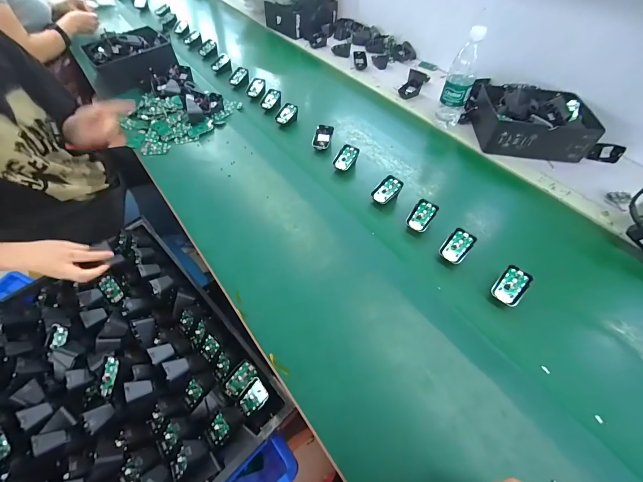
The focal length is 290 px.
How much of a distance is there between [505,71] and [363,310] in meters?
1.13

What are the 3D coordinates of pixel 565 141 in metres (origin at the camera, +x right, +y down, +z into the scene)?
(0.581, -0.238, 0.699)

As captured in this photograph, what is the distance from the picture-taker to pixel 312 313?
0.54 m

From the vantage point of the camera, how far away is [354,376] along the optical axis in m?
0.48

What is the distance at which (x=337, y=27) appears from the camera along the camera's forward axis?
1.20 meters

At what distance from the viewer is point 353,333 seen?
519mm

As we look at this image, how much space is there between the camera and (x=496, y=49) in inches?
43.11

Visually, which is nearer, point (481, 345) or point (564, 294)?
point (481, 345)

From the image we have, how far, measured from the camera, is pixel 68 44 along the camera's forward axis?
1.08 meters

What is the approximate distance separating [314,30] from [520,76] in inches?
31.70

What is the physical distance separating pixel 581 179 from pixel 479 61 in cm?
74.3

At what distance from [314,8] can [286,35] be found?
0.15m

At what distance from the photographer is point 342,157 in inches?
27.95

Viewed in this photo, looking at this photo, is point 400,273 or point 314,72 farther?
point 314,72

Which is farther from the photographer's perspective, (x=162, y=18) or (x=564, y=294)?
(x=162, y=18)

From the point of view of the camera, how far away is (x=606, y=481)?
1.251ft

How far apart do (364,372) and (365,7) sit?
1.33m

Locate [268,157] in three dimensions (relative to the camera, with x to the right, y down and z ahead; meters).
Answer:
(-0.135, -0.213, 0.745)

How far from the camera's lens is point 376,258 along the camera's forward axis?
577 millimetres

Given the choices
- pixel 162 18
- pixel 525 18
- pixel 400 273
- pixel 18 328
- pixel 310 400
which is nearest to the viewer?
pixel 310 400

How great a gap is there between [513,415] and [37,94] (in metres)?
1.23

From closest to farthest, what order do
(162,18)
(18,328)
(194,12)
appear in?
(18,328), (162,18), (194,12)

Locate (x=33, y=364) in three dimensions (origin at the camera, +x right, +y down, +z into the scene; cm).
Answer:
(-54.1, 23.2, 55.1)
